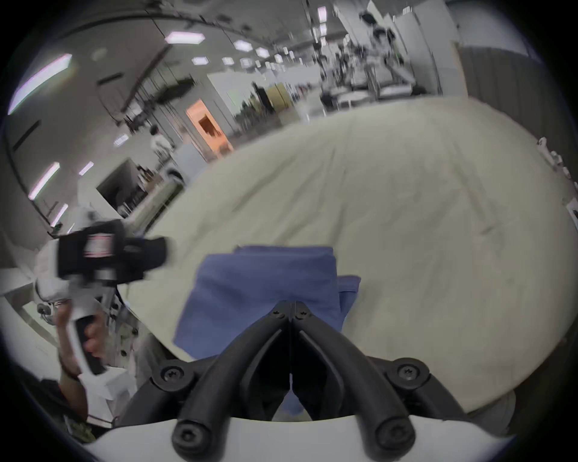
From the viewpoint of this photo, the surface at [204, 93] is 497.6 cm away.
From where the picture was taken, the surface at [236, 245] is about 31.8 cm away.
The distance of the surface at [368, 296] from the surface at [236, 245] is about 24.7 cm.
The surface at [417, 331] sits 11.4 cm from the camera.
Seen from the camera, the surface at [427, 226] lies at a depth of 17.4 cm.
